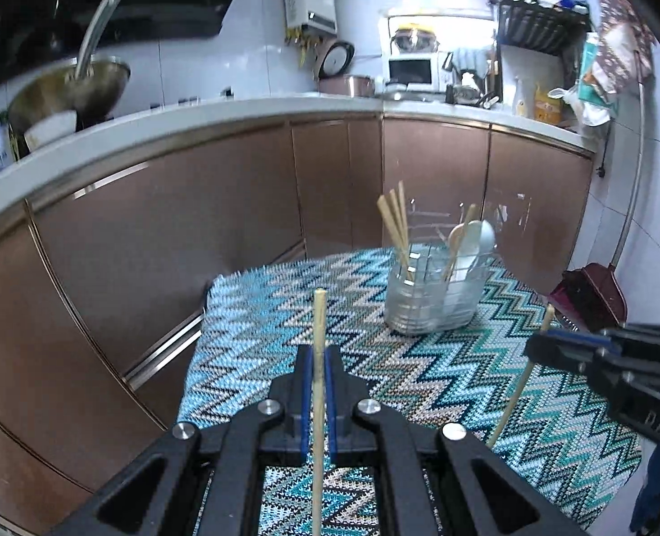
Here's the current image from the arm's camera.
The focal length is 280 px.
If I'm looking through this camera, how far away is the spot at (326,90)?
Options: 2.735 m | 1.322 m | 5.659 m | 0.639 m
1.322 m
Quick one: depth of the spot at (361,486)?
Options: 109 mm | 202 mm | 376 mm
202 mm
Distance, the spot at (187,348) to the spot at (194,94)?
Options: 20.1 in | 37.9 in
37.9 in
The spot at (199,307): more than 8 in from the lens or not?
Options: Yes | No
Yes
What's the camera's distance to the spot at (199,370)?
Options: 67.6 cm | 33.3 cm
33.3 cm
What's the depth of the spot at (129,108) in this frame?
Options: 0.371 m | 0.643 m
0.643 m
